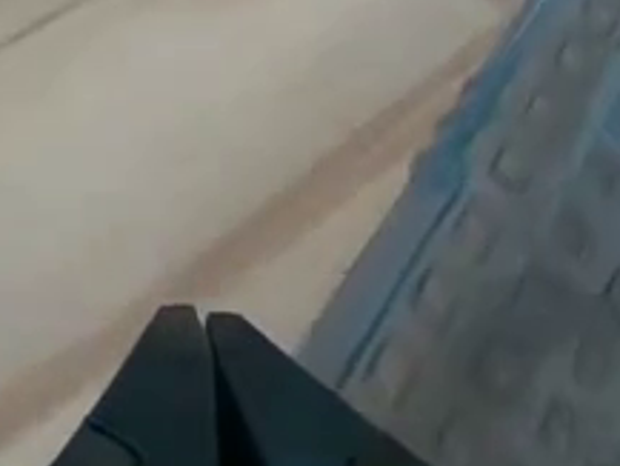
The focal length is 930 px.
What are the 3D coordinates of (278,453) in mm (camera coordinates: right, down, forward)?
(-3, 17, 73)

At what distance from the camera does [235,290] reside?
16.7 centimetres

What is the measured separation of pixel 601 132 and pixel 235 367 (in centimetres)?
15.8

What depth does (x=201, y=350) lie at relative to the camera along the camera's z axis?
0.094 m

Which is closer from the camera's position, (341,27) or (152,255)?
(152,255)

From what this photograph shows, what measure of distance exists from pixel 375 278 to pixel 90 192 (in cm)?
5.7

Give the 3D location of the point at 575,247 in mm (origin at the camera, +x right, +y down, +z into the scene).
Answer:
(54, 3, 209)

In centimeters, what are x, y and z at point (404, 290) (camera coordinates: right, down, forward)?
(1.7, 1.1, 18.3)

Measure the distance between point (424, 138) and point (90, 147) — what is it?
7.3cm

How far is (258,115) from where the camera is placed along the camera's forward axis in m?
0.182

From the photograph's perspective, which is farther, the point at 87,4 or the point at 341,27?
the point at 341,27

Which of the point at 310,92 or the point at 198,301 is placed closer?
the point at 198,301

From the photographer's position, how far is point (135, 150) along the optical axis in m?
0.166

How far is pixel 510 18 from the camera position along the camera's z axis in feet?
0.739

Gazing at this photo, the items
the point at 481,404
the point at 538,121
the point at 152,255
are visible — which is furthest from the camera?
the point at 538,121

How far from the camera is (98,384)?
149mm

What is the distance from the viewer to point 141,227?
162 mm

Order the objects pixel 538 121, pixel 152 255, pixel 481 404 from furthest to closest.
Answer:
pixel 538 121 → pixel 481 404 → pixel 152 255

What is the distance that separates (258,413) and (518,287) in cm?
12.5

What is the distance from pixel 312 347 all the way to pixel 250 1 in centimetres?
7.2

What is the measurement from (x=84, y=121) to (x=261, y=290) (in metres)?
0.044

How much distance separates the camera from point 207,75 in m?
0.179

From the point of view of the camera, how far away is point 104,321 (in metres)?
0.153
